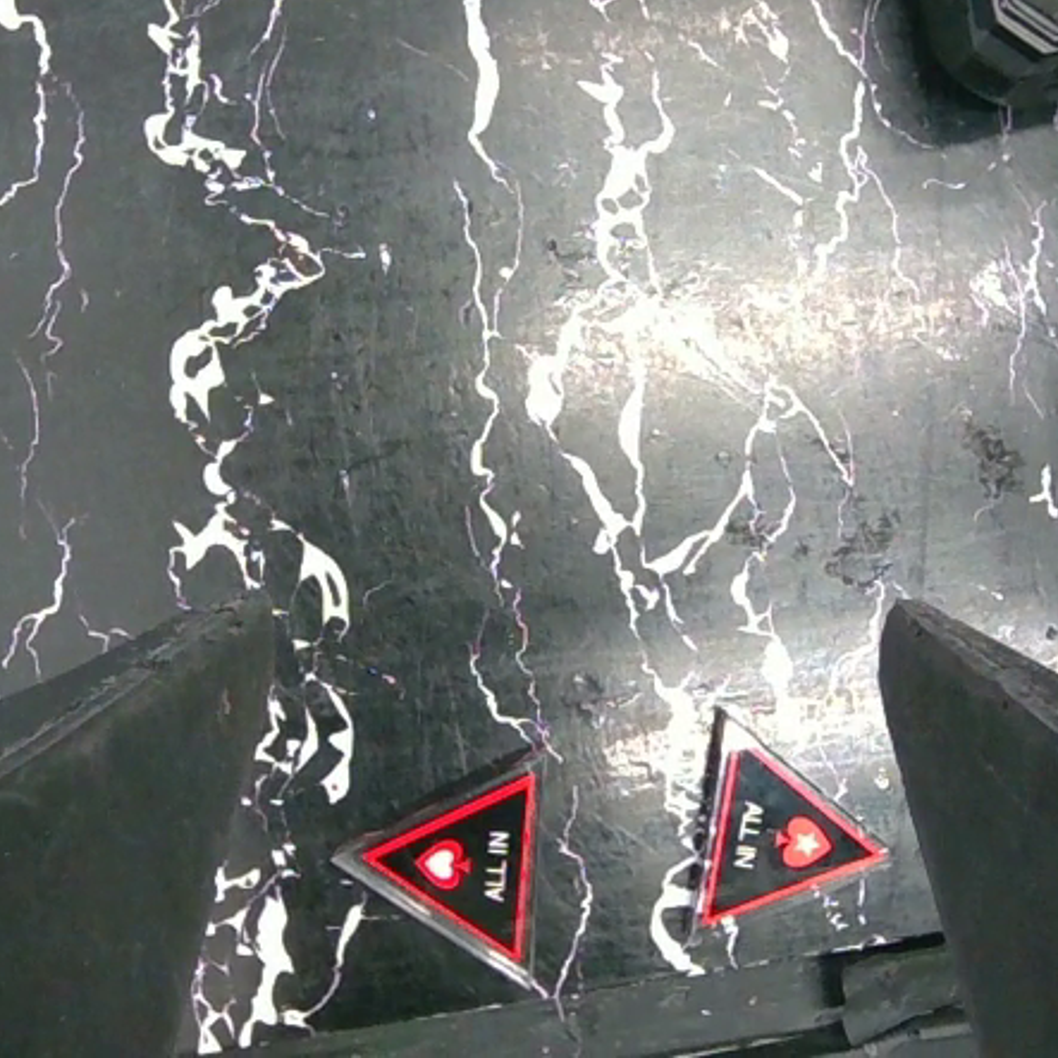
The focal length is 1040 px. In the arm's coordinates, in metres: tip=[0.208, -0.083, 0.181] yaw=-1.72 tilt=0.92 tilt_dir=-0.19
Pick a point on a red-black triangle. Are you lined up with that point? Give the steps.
Red-black triangle: pixel (786, 841)
Where the gripper would land if lowered vertically: (551, 575)
Offset right in the picture ≈ 0.071 m
Offset up in the picture ≈ -0.080 m
Picture right, in the arm's axes = (cos(yaw), sin(yaw)) = (cos(-1.72), sin(-1.72)) = (-0.149, -0.989)
Picture up, in the arm's axes = (-sin(yaw), cos(yaw)) = (0.989, -0.149)
Move = offset right × picture right + offset up × picture up = 0.071 × (-0.149, -0.989) + (-0.080) × (0.989, -0.149) = (-0.090, -0.058) m
Goal = tip + move = (0.208, -0.083) + (-0.090, -0.058) = (0.118, -0.141) m
Distance to move = √((-0.090)² + (-0.058)²) = 0.107 m
Lined up (within 0.02 m)? 0.107 ≥ 0.02, so no
